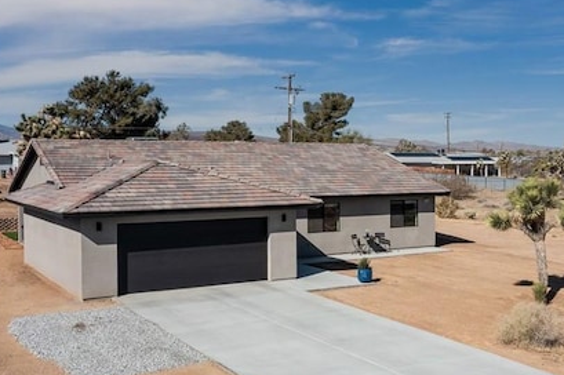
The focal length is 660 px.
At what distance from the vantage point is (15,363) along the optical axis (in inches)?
555

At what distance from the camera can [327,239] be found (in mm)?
28482

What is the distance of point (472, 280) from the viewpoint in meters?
23.1

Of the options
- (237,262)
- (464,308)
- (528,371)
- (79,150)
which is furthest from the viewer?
(79,150)

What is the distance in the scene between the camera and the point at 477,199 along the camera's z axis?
59120 mm

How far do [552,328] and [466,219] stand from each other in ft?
98.3

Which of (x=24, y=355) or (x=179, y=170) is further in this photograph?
(x=179, y=170)

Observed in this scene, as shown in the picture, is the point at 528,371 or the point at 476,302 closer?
the point at 528,371

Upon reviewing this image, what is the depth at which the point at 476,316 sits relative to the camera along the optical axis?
1780 cm

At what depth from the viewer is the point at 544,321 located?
15.7 m

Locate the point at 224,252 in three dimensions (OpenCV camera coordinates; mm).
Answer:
(-1933, 2209, 22183)

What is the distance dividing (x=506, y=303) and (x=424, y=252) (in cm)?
1005

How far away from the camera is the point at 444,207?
1896 inches

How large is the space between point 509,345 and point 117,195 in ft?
40.5

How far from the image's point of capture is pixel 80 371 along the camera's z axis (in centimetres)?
1344

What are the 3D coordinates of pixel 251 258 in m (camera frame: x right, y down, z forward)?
(-1.03, 2.45, 22.64)

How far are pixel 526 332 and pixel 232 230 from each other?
35.1 feet

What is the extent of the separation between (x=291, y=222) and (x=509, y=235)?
1958cm

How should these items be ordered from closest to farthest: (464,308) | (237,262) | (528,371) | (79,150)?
(528,371) < (464,308) < (237,262) < (79,150)

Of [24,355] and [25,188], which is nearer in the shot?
[24,355]

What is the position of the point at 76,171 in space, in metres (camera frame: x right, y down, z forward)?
(-7.92, -0.59, 26.15)

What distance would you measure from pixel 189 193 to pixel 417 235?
13177 millimetres

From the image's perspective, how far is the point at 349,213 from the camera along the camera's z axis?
29.0 metres
